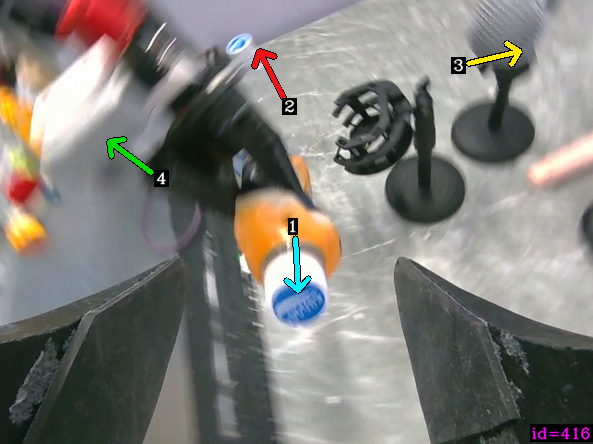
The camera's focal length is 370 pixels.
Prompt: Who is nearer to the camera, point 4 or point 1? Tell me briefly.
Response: It looks like point 4 is nearer.

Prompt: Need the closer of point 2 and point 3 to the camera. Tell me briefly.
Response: It's point 3.

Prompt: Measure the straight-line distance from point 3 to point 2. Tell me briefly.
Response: It comes to 59.4 cm.

